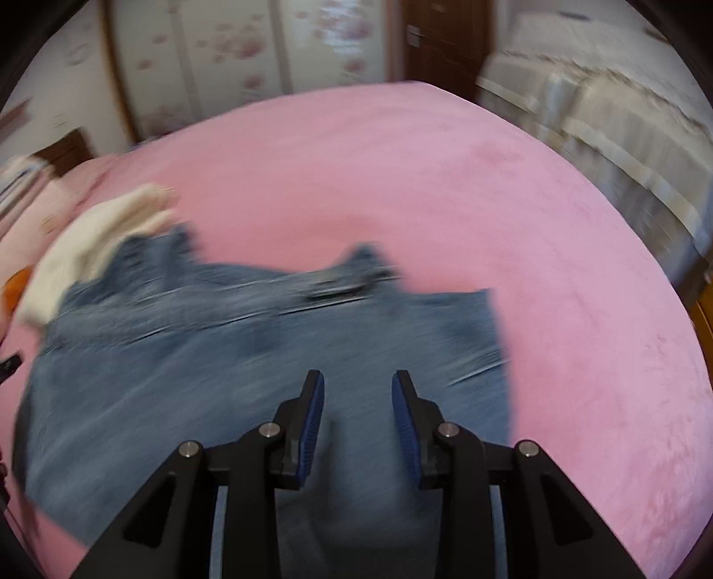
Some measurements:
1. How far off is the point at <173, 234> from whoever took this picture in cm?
23.6 cm
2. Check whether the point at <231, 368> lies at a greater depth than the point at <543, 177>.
no
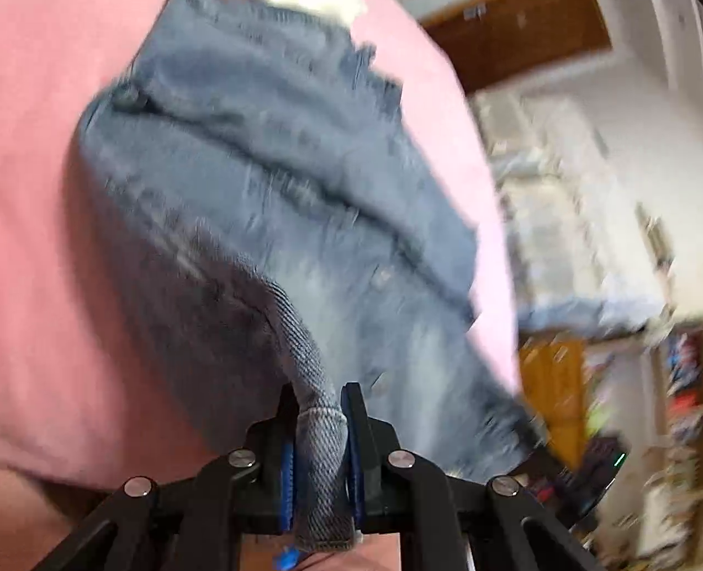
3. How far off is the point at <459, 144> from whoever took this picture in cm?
89.5 cm
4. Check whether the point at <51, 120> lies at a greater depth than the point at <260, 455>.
yes
